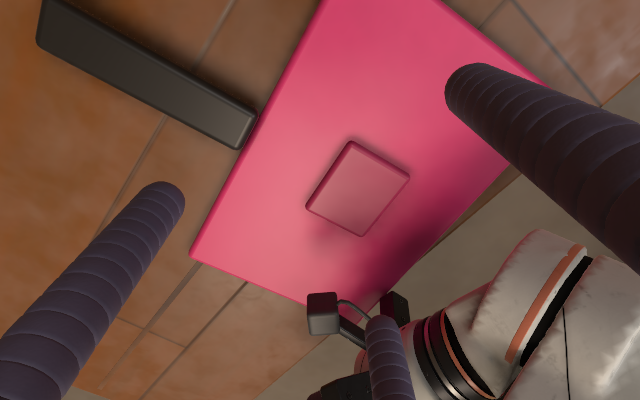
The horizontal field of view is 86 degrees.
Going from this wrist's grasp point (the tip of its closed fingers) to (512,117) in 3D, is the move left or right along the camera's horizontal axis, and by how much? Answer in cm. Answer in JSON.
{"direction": "right", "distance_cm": 3.4}

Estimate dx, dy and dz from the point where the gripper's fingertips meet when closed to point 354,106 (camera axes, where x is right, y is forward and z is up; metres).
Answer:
(0.019, 0.107, 0.074)

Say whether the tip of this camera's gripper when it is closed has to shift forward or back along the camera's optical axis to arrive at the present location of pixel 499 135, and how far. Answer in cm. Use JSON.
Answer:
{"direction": "back", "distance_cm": 6.6}

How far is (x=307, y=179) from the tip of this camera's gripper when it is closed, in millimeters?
138

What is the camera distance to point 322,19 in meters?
0.220

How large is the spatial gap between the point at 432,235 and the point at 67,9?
1.016ft

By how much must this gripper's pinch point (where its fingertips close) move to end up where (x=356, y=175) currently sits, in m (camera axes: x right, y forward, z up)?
(0.022, 0.124, 0.025)

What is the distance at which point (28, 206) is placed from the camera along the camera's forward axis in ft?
0.974

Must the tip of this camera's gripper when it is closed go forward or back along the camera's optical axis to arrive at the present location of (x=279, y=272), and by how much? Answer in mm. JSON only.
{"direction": "forward", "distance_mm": 183}

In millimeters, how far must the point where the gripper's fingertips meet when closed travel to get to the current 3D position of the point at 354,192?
134

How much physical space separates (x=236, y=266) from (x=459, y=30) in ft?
0.855

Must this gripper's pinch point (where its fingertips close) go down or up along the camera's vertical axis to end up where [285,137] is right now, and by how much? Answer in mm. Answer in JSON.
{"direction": "up", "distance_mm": 53}

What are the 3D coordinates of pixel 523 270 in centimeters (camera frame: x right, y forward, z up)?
(11.3, 18.9, -3.9)

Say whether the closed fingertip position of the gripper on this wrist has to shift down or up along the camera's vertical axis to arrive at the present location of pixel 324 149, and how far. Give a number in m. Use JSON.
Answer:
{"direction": "up", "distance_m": 0.045}

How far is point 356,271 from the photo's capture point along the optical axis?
325 mm

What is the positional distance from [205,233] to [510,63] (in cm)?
27.1

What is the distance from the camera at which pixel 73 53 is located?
0.719ft

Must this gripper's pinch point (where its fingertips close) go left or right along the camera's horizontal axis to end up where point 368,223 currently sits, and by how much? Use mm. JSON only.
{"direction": "right", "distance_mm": 35}

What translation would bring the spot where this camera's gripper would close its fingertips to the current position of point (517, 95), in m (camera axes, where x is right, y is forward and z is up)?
(0.037, -0.066, 0.029)

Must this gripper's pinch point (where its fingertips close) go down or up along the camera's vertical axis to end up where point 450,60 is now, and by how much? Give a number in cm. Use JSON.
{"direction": "up", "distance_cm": 10.1}
